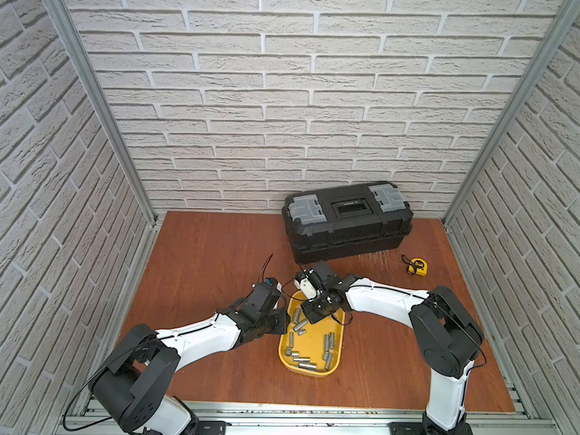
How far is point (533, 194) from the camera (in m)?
0.841
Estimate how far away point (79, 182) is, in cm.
82.5
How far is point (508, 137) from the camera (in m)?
0.948
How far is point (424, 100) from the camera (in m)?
0.911
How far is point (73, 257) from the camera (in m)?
0.806
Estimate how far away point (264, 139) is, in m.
1.015
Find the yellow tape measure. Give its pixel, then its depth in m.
(417, 266), 1.060 m
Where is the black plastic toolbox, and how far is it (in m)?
(328, 225), 0.974 m
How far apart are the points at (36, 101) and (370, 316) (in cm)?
101.2
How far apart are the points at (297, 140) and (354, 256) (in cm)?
44.9
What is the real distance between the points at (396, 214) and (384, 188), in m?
0.124
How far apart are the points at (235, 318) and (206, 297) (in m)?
0.384
